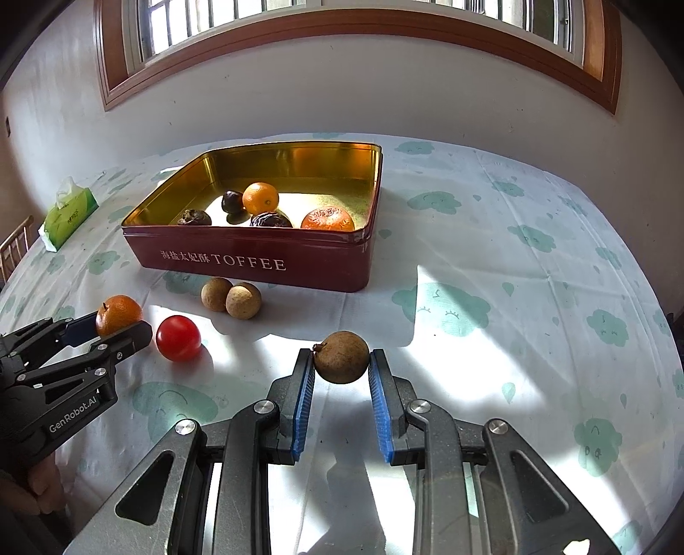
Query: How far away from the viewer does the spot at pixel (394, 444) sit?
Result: 6.3 cm
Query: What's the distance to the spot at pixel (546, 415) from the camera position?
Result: 11.4 cm
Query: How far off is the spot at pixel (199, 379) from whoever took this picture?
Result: 14.2 cm
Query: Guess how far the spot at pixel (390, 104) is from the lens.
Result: 46.3 cm
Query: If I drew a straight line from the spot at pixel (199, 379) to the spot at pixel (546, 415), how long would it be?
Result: 22.3 cm
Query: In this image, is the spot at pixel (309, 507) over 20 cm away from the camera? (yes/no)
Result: No
